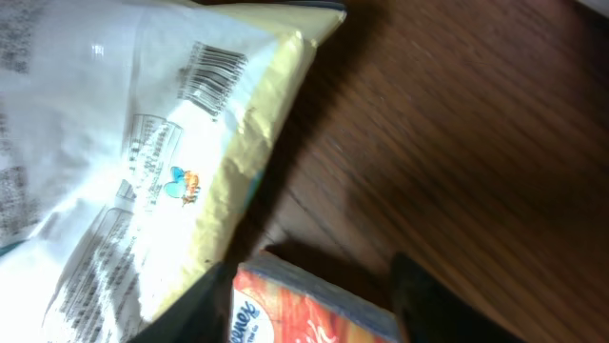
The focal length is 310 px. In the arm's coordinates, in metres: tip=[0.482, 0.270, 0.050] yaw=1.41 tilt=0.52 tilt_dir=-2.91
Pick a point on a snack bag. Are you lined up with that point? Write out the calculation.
Snack bag: pixel (292, 309)
Spot straight below the gripper: (326, 248)
Error right in the picture ≈ -0.011 m
Error up in the picture ≈ -0.021 m
Picture right, in the arm's axes = (cos(yaw), sin(yaw)) = (cos(1.41), sin(1.41)) = (0.160, 0.987)
Picture up, in the arm's axes = (-sin(yaw), cos(yaw)) = (-0.987, 0.160)
Move = error right × picture right + error up × picture up = -0.011 × (0.160, 0.987) + (-0.021) × (-0.987, 0.160) = (0.019, -0.014) m
Target = tip + move = (0.482, 0.270) + (0.019, -0.014) = (0.501, 0.256) m
Distance to move = √(0.019² + (-0.014)²) = 0.024 m
Lined up (within 0.02 m)? 0.024 ≥ 0.02, so no
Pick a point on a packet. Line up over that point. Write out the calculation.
Packet: pixel (148, 85)
Spot straight below the gripper: (326, 248)
Error right in the picture ≈ -0.049 m
Error up in the picture ≈ 0.063 m
Picture right, in the arm's axes = (cos(yaw), sin(yaw)) = (cos(1.41), sin(1.41)) = (0.160, 0.987)
Picture up, in the arm's axes = (-sin(yaw), cos(yaw)) = (-0.987, 0.160)
Move = error right × picture right + error up × picture up = -0.049 × (0.160, 0.987) + 0.063 × (-0.987, 0.160) = (-0.070, -0.038) m
Target = tip + move = (0.482, 0.270) + (-0.070, -0.038) = (0.412, 0.232) m
Distance to move = √((-0.070)² + (-0.038)²) = 0.080 m
Lined up already (within 0.02 m)? 0.080 ≥ 0.02, so no
